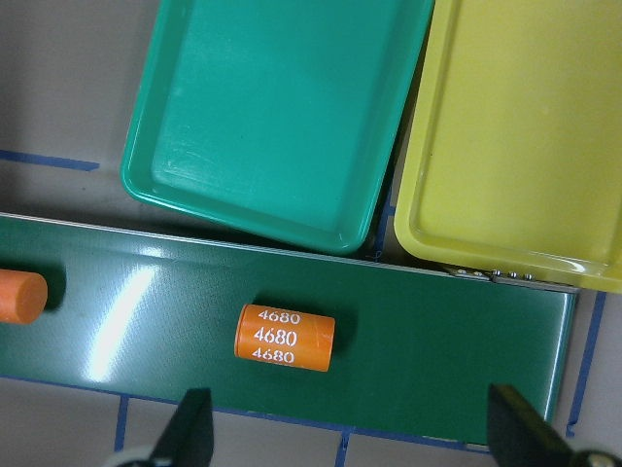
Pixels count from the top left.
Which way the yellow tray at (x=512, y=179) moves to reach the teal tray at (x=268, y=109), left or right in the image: left.
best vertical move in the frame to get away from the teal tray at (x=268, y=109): down
